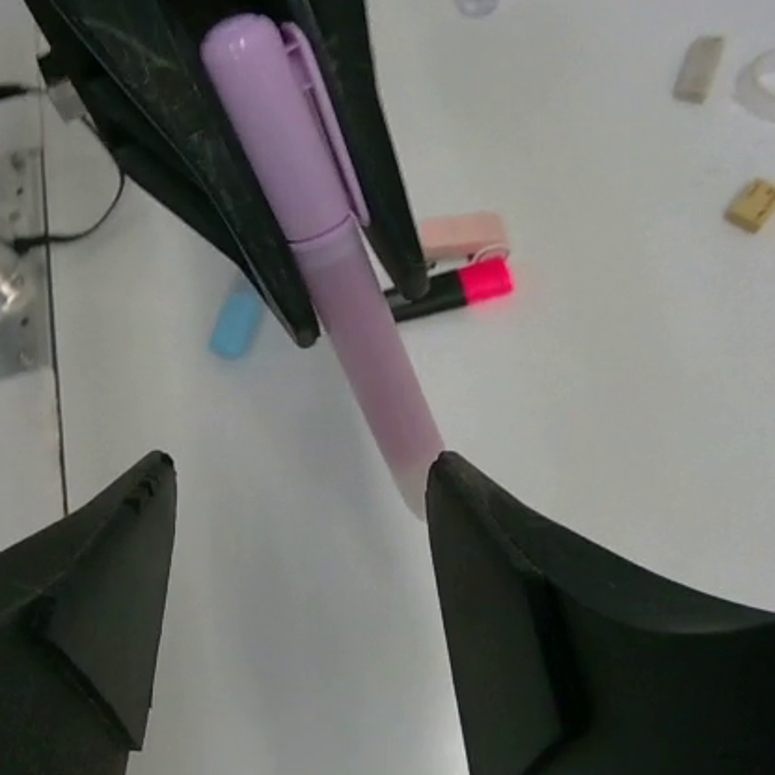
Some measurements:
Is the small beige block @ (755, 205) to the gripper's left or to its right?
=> Going by the photo, right.
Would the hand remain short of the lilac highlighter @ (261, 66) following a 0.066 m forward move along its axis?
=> nope
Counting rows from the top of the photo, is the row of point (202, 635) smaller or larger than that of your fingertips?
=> The row number is larger for point (202, 635).
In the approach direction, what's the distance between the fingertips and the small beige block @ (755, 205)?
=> Around 30.2 cm forward.
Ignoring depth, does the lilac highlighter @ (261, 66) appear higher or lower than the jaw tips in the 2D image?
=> In the 2D image, the lilac highlighter @ (261, 66) appears higher than the jaw tips.
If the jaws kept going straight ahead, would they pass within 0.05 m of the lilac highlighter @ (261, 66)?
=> nope
